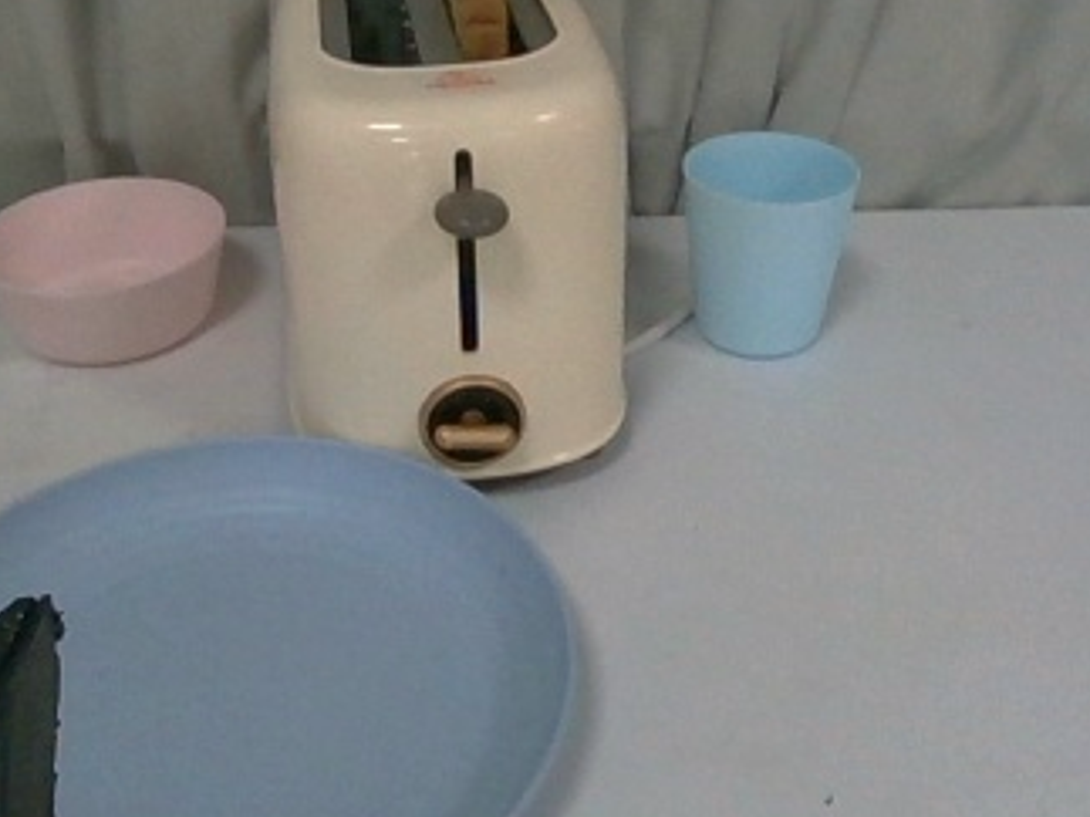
To reach the horizontal middle of the picture, the blue plate near (318, 656) must slide right.
In this shot, the vertical image direction of the blue plate near (318, 656) with respect to the toaster near (453, 194) is down.
